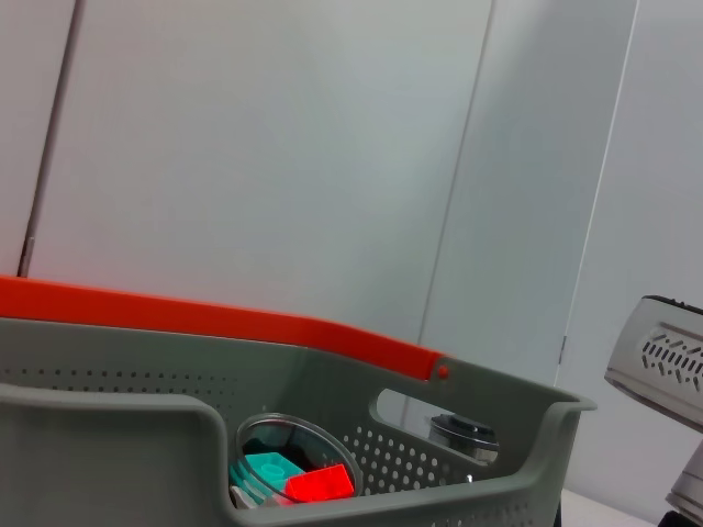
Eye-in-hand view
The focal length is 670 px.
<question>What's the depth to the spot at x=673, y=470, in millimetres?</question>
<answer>Around 881 mm.</answer>
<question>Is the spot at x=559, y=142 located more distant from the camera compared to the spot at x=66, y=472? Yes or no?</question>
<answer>Yes.</answer>
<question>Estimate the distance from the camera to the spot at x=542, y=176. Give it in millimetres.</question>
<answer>Around 850 mm.</answer>
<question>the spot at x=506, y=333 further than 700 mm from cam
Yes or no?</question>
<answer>Yes.</answer>
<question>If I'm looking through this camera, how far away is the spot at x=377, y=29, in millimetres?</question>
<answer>Around 586 mm.</answer>
